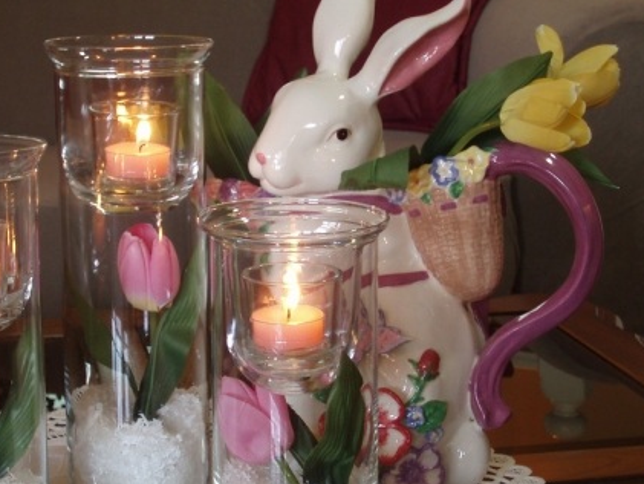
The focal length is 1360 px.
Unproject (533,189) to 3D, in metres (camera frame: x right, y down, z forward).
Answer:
(0.30, -0.08, 1.96)

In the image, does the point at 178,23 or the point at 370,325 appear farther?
the point at 178,23

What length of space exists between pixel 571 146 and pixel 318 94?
153 millimetres

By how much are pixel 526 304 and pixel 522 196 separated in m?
0.62

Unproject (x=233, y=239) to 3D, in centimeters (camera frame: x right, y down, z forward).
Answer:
(-4, 0, 65)

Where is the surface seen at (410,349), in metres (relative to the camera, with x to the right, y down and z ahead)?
(0.05, 0.06, 0.81)

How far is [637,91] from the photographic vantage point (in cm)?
192

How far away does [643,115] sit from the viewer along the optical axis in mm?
1940

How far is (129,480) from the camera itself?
0.76m

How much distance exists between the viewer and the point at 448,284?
82cm

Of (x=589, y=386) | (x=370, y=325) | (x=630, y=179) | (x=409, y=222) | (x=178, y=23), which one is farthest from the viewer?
(x=178, y=23)

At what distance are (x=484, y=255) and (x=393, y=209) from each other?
0.20ft

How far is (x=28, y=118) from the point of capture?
239 centimetres

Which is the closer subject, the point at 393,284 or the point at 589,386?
the point at 393,284

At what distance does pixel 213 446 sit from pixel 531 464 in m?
0.29

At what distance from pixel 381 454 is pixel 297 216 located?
0.19 m

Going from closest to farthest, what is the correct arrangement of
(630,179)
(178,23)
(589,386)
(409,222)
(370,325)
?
(370,325) < (409,222) < (589,386) < (630,179) < (178,23)

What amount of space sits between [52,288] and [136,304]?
103 centimetres

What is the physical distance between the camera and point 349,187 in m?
0.81

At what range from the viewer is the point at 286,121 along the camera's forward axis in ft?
2.69

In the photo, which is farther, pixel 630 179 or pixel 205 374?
pixel 630 179

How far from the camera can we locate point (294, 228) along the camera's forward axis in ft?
2.21

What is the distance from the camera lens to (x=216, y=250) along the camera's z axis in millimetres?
666
